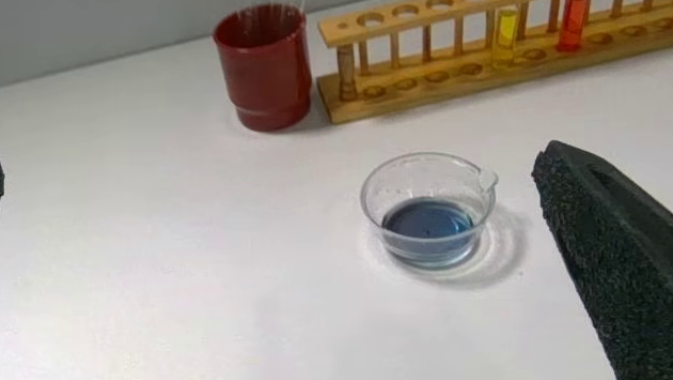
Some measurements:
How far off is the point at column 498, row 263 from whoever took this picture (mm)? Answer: 486
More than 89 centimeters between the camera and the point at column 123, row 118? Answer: No.
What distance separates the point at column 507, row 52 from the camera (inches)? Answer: 25.2
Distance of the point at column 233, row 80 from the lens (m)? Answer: 0.602
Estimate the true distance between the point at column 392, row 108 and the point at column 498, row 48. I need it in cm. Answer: 10.7
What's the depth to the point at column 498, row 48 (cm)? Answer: 63.8
